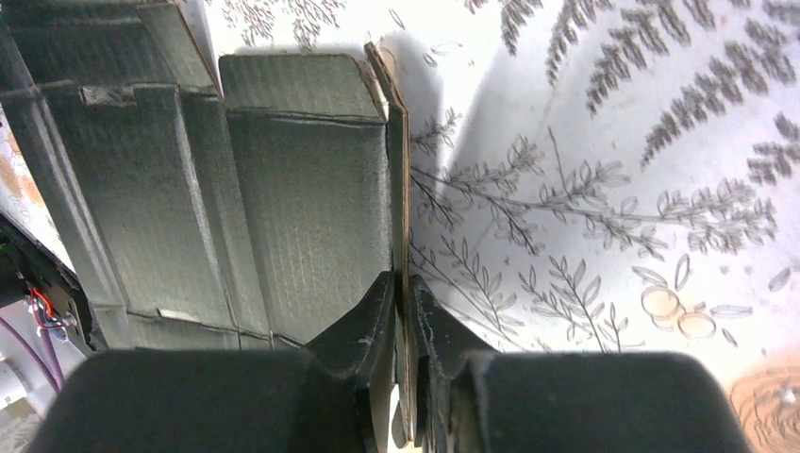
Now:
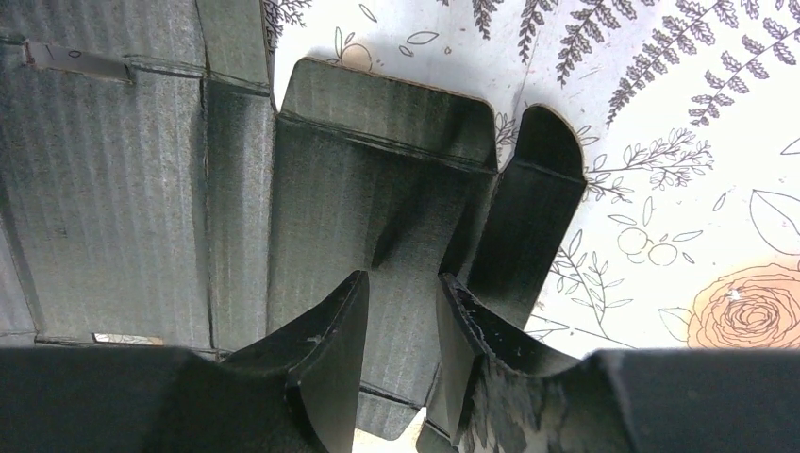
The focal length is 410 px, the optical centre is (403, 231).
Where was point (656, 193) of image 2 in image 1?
[694, 254]
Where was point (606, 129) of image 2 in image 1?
[639, 169]
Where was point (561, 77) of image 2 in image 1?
[591, 104]
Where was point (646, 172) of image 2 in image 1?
[685, 226]
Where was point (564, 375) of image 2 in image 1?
on the gripper
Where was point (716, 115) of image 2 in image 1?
[786, 174]
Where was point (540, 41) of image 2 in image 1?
[570, 62]
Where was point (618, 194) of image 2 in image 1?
[647, 246]
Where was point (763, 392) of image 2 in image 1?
on the gripper
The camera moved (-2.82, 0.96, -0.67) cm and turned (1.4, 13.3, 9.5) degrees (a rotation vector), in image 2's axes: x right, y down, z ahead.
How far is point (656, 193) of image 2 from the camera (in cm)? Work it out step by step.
In image 1: (694, 254)
Lens distortion: small
Corrected for the turn = (694, 254) rotated by (-1.4, -13.3, -9.5) degrees = (570, 225)
Disparity in x = 570 - 656 = -86 px
Pixels from centre = 570 - 403 = 167 px
Depth = (focal length * move right - pixels from centre * move ahead) / disparity = (410 * (-2.82) - 167 * (-0.67)) / (-86) = (-1156.2 - (-111.89)) / (-86) = -1044.31 / (-86) = 12.1 cm
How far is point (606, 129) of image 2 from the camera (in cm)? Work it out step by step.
In image 1: (639, 169)
Lens distortion: small
Corrected for the turn = (639, 169) rotated by (-1.4, -13.3, -9.5) degrees = (514, 157)
Disparity in x = 514 - 606 = -92 px
Pixels from centre = 514 - 403 = 111 px
Depth = (focal length * move right - pixels from centre * move ahead) / disparity = (410 * (-2.82) - 111 * (-0.67)) / (-92) = (-1156.2 - (-74.37)) / (-92) = -1081.83 / (-92) = 11.8 cm
